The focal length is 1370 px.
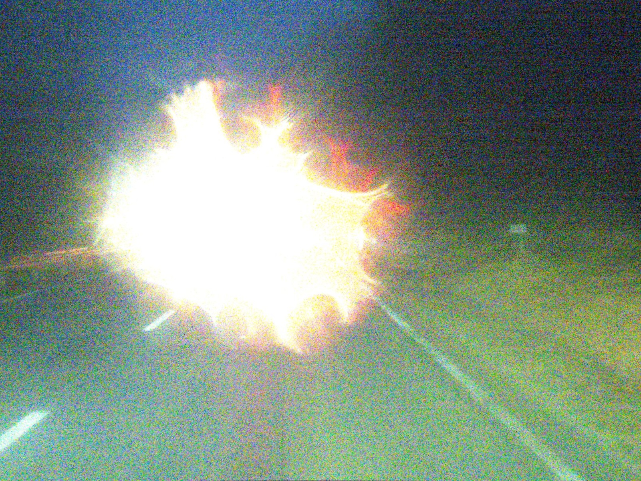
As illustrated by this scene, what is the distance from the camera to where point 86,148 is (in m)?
60.7

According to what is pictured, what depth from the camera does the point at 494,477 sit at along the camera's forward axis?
8323 mm

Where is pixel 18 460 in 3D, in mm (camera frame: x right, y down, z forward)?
(-1977, 1432, 8971)

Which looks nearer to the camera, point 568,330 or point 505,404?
point 505,404

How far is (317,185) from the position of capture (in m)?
34.5

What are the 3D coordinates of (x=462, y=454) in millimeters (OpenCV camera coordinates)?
(925, 1387, 8972)

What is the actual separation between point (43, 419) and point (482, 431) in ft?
11.0

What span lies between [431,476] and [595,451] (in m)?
1.15

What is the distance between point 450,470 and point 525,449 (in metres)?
0.92

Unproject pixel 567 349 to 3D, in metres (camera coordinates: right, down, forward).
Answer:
(2.65, 1.17, 14.79)

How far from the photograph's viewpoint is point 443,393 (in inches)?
484

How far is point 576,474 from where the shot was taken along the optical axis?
8.50 m

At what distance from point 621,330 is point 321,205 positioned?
20310 millimetres

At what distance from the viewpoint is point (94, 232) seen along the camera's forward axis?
199 ft

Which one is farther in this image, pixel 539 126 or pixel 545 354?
pixel 539 126

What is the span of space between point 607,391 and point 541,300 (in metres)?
8.09

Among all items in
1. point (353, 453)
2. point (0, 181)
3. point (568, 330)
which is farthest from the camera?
point (0, 181)

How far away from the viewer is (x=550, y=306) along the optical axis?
1810 cm

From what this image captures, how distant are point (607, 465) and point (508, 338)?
8.39 meters

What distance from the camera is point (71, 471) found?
327 inches

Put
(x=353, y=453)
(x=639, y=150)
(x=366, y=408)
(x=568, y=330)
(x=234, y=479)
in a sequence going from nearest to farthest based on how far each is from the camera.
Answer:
(x=234, y=479) → (x=353, y=453) → (x=366, y=408) → (x=568, y=330) → (x=639, y=150)

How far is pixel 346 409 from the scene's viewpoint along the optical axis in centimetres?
1142

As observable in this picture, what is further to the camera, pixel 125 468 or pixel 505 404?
pixel 505 404
